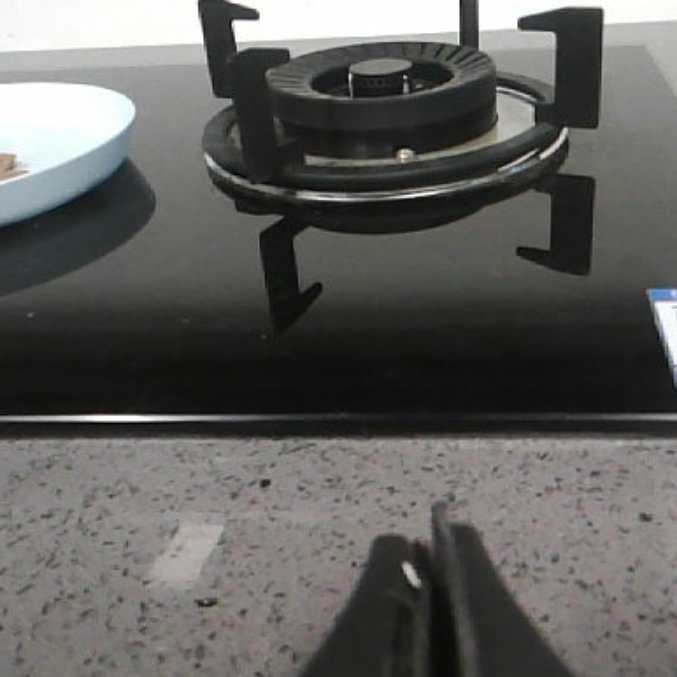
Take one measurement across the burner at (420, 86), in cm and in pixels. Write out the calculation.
Actual size ≈ 15.4 cm
Edge pixels: (231, 104), (598, 71)
Size in pixels = √((598 − 231)² + (104 − 71)²) = 368 px
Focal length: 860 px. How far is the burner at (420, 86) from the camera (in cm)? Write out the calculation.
Distance = focal length × actual size / size in pixels = 860 × 15.4 / 368 = 36.0 cm
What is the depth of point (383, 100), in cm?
37.1
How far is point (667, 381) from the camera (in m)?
0.234
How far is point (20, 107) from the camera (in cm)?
46.2
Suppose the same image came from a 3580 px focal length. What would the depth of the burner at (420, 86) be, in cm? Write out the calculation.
Distance = focal length × actual size / size in pixels = 3580 × 15.4 / 368 = 149.8 cm
